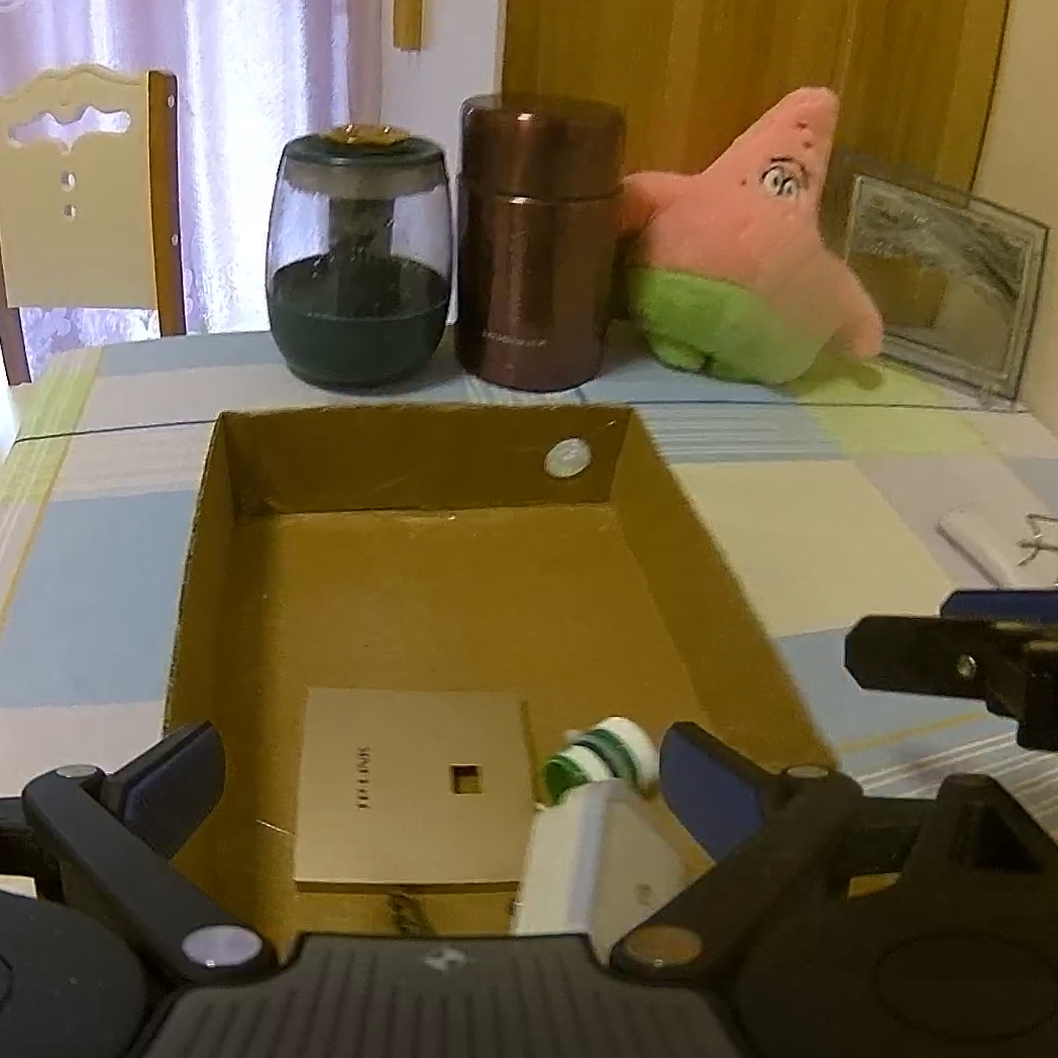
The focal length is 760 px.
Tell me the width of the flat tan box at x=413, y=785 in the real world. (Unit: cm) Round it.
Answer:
A gripper closing on the flat tan box at x=413, y=785 needs an opening of about 9 cm.
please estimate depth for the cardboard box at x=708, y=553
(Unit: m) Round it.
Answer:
From the viewpoint of this photo, the cardboard box at x=708, y=553 is 0.31 m away.
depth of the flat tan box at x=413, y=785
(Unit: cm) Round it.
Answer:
The camera sees the flat tan box at x=413, y=785 at a depth of 27 cm.
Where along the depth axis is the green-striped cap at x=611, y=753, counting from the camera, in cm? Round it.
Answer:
The green-striped cap at x=611, y=753 is at a depth of 26 cm.
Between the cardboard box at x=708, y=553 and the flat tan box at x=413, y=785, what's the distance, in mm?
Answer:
A string stretched from the cardboard box at x=708, y=553 to the flat tan box at x=413, y=785 would measure 156 mm.
